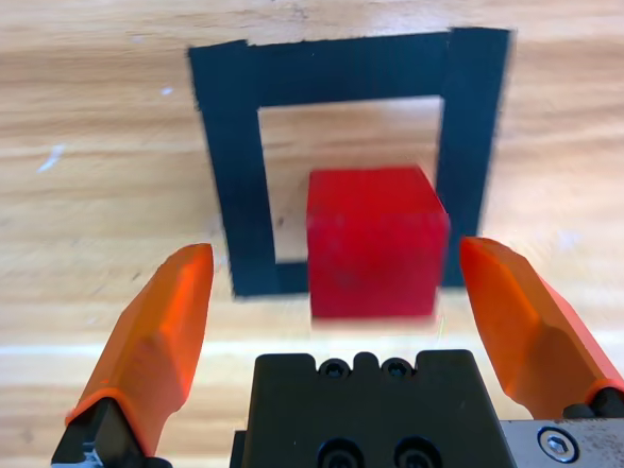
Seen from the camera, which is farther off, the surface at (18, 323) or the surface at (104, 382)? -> The surface at (18, 323)
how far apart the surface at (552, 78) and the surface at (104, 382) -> 0.152 metres
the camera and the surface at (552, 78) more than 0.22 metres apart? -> No
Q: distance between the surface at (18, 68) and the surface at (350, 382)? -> 0.146 metres
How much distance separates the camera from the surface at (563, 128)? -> 0.143 metres
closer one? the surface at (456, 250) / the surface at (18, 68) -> The surface at (18, 68)
